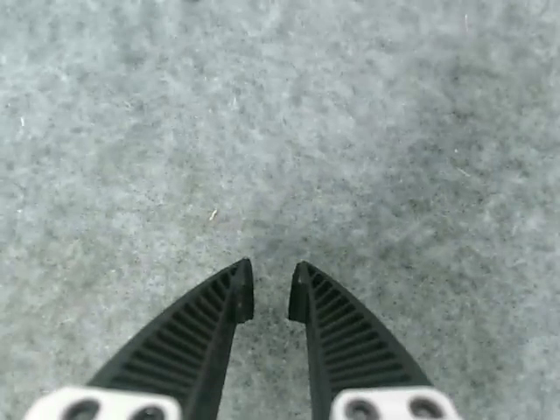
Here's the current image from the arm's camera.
Along the camera's viewing axis, the point at <44, 183> is 13.7 centimeters out.
Along the camera's viewing axis, the point at <45, 186> is 13.7 centimeters out.
Along the camera's viewing axis, the point at <35, 377> is 13.1 centimeters out.
